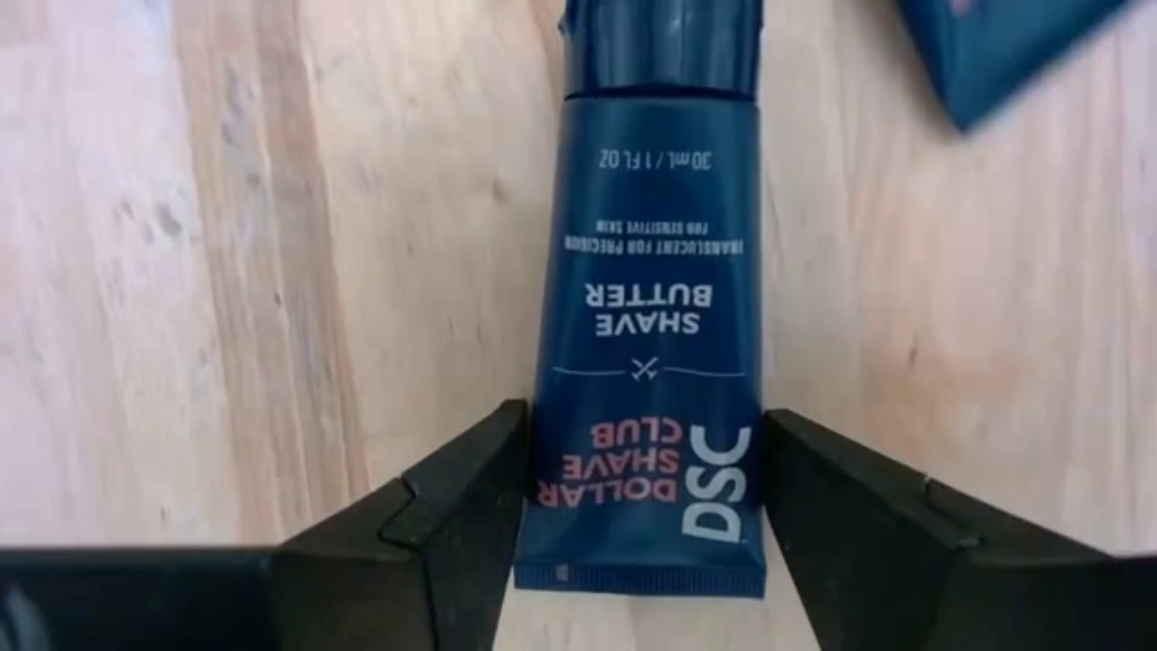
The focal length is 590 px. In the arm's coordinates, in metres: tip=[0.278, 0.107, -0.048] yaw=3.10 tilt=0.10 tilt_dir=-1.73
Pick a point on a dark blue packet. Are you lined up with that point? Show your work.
Dark blue packet: pixel (646, 393)
Where the gripper would land: (638, 427)
Error right in the picture: about -0.001 m
Error up in the picture: about 0.013 m
Picture right, in the arm's axes = (cos(yaw), sin(yaw)) = (cos(3.10), sin(3.10)) = (-0.999, 0.042)
Picture up, in the arm's axes = (-sin(yaw), cos(yaw)) = (-0.042, -0.999)
Move = error right * picture right + error up * picture up = -0.001 * (-0.999, 0.042) + 0.013 * (-0.042, -0.999) = (0.000, -0.013) m
Target = tip + move = (0.278, 0.107) + (0.000, -0.013) = (0.278, 0.094) m
Distance to move = sqrt(0.000^2 + (-0.013)^2) = 0.013 m
Lined up (within 0.02 m)? 0.013 < 0.02, so yes
